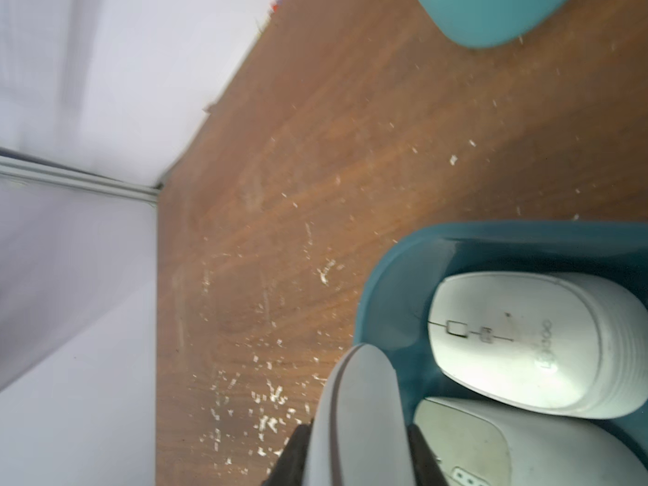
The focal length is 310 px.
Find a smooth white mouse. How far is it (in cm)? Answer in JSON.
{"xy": [548, 342], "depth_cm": 12.8}
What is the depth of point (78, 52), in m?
0.428
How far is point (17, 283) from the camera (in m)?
0.593
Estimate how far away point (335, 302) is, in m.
0.272
